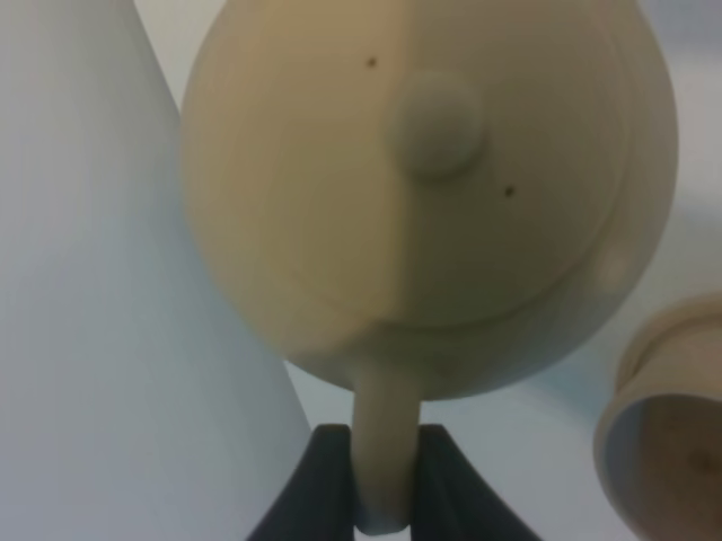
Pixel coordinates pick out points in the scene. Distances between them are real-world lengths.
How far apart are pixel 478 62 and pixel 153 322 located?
289mm

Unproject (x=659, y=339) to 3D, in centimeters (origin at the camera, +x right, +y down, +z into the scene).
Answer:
(9.3, 2.2, 21.5)

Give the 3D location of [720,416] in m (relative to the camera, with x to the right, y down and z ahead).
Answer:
(0.102, 0.042, 0.197)

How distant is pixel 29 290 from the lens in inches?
13.34

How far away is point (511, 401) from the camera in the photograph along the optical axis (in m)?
0.268

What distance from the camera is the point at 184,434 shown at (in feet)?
1.128

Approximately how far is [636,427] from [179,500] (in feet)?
0.768

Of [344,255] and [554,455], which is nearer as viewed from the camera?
[344,255]

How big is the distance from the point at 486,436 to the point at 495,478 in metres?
0.021

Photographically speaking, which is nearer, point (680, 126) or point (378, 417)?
point (378, 417)

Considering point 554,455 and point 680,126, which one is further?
point 554,455

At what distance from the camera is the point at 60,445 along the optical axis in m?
0.335

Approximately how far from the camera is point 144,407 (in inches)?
13.38

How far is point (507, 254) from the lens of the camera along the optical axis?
9.0cm

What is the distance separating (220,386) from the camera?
0.348m

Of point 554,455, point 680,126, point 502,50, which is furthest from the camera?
point 554,455

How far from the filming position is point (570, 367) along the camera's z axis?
0.245 metres

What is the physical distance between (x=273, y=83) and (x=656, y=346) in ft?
0.553

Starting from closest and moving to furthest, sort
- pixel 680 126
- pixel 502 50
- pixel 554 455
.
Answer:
pixel 502 50
pixel 680 126
pixel 554 455

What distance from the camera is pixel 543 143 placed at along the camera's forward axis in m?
0.087

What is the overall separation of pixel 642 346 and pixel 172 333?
22.1 cm

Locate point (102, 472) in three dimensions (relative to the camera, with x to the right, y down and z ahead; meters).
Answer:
(-0.125, 0.099, 0.335)
